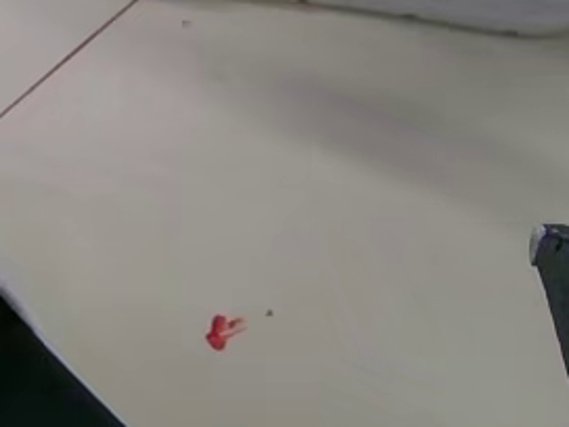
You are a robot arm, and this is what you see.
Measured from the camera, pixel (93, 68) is 354 mm away.
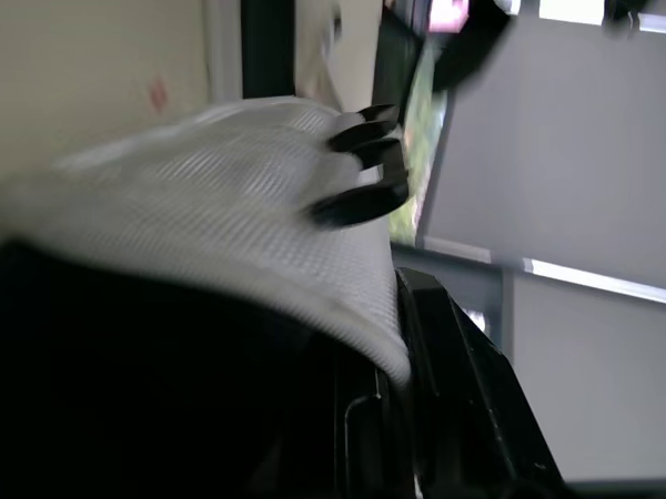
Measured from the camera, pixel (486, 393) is 61 mm away.
